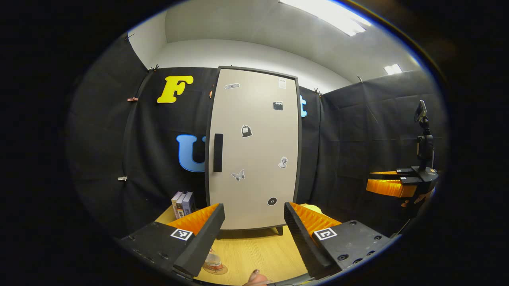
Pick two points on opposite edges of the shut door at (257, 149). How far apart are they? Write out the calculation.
Actual span ≈ 39.3 cm
Opposite edges: (205, 146), (300, 153)
Span in the image = √((300 − 205)² + (153 − 146)²) = 95 px
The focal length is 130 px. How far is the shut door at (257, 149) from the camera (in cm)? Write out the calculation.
Distance = focal length × actual span ÷ span in the image = 130 × 39.3 ÷ 95 = 53.8 cm
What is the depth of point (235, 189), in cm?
48.1
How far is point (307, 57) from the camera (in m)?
1.490
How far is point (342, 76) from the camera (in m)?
1.690
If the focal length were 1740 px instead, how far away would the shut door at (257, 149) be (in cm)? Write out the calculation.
Distance = focal length × actual span ÷ span in the image = 1740 × 39.3 ÷ 95 = 719.8 cm
